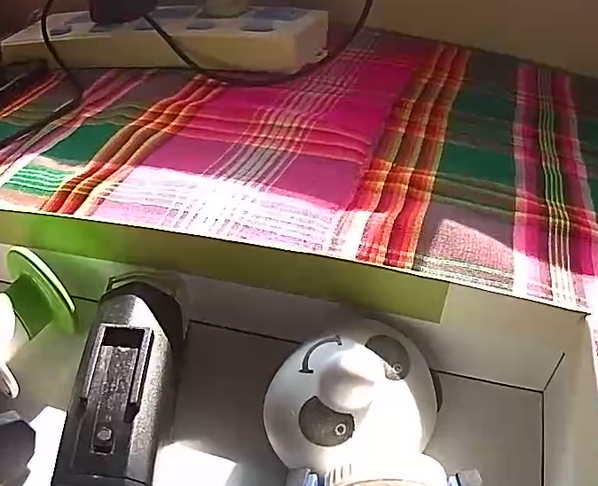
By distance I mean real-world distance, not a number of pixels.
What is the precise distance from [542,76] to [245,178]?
0.26 m

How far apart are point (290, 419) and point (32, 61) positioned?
373 mm

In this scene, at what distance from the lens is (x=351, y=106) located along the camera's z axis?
0.975ft

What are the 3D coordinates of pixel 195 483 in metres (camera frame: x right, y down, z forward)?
(-0.027, 0.059, 0.125)

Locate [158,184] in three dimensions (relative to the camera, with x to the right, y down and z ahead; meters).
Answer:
(-0.061, -0.027, 0.232)

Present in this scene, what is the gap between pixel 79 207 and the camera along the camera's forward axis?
222mm

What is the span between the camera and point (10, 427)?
118 mm

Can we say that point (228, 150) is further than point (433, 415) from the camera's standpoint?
Yes

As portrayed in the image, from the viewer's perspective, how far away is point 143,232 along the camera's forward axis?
15.2 cm

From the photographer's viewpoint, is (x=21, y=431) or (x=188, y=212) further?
(x=188, y=212)

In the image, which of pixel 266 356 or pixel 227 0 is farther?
pixel 227 0

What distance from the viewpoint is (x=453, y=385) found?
146mm

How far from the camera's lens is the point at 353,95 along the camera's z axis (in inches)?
12.19

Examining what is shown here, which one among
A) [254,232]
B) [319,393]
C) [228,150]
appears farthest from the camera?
[228,150]

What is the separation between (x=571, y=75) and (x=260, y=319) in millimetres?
344

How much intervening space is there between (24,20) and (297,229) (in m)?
0.50

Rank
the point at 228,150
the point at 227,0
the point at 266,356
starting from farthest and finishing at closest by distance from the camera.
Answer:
the point at 227,0, the point at 228,150, the point at 266,356

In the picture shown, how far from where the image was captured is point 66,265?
0.550 ft

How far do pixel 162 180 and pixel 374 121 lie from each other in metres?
0.12

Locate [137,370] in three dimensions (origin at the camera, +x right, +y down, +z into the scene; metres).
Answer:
(-0.040, 0.030, 0.128)

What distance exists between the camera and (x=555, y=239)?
0.21m

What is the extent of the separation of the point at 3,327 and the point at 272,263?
7.7 cm

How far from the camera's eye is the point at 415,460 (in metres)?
0.10
